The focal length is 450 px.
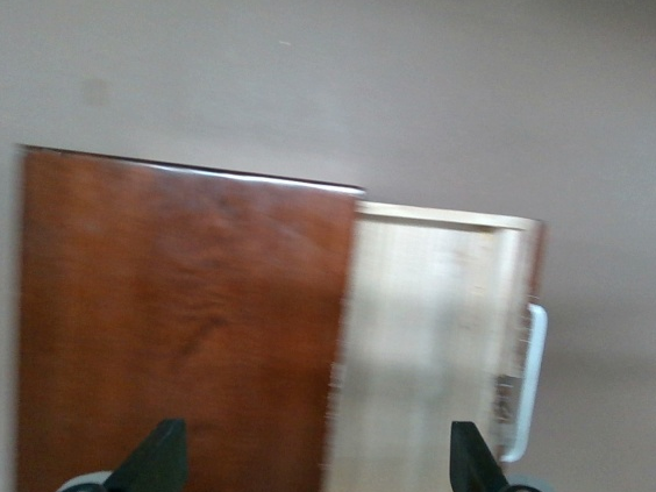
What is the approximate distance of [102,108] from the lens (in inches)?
21.38

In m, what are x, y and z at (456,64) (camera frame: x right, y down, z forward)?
(0.151, -0.213, 0.527)

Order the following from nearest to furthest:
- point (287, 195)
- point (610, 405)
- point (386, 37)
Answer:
point (287, 195) → point (386, 37) → point (610, 405)

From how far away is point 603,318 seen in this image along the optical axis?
1.832 feet

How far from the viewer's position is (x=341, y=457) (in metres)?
0.46

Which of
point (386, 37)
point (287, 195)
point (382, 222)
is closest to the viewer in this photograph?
point (287, 195)

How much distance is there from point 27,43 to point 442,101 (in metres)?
0.48

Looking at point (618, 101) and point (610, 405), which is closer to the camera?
point (618, 101)

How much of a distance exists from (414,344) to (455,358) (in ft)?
0.15

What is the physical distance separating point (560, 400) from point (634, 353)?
11.4cm

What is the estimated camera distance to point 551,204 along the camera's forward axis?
0.54m

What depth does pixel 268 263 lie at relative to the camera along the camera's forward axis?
0.35 metres

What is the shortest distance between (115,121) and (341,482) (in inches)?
18.94

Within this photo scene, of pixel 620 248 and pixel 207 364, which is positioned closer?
pixel 207 364

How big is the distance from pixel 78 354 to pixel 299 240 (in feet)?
0.65

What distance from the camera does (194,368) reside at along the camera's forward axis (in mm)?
358

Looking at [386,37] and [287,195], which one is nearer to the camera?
[287,195]

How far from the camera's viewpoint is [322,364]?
1.169 feet

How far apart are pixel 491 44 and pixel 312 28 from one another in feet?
0.69

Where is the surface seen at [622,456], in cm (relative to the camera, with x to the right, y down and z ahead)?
(40.0, 28.6, 58.0)

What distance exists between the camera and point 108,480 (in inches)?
4.63

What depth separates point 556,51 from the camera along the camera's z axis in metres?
0.52

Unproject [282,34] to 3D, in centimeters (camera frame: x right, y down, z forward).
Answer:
(-5.3, -24.4, 52.8)
